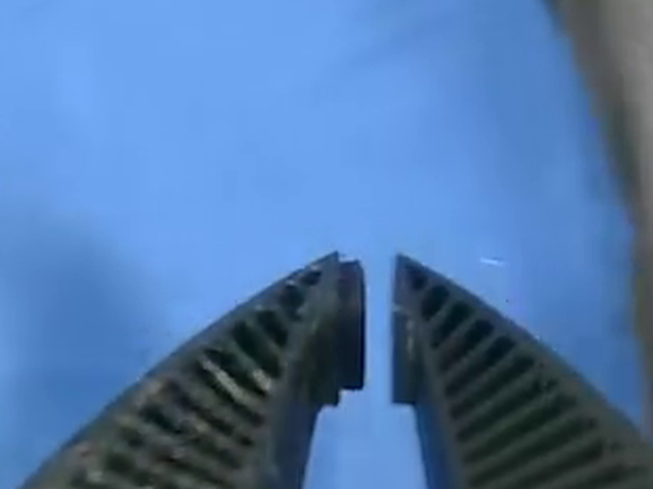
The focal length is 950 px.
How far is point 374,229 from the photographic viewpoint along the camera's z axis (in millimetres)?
209

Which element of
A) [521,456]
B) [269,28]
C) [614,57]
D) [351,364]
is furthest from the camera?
[614,57]

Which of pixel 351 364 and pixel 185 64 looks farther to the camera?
pixel 185 64

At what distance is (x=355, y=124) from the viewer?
0.671ft

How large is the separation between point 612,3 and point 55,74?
0.14 metres

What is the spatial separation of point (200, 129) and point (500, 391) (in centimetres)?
11.8

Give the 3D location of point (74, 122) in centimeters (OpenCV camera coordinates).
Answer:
(-5.3, -2.6, 20.7)

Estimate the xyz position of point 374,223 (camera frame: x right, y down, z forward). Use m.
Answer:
(0.010, -0.005, 0.208)

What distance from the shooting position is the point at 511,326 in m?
0.12

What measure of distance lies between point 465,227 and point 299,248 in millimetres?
36

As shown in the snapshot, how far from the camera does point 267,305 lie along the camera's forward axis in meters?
0.12

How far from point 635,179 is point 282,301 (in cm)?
14.8

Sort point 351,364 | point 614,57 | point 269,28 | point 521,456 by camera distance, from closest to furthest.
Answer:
point 521,456, point 351,364, point 269,28, point 614,57

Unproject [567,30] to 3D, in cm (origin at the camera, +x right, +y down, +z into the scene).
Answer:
(6.2, -5.5, 23.9)

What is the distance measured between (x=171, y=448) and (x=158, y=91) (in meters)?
0.12

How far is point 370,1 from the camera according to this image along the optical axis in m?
0.20

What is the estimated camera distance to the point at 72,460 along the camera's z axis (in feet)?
0.32

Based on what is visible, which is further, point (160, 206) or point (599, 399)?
point (160, 206)

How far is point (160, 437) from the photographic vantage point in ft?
0.33

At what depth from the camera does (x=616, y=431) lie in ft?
0.32

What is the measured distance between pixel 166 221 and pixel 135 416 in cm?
11.0

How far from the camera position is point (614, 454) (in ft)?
0.31

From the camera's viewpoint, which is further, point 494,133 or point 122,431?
point 494,133
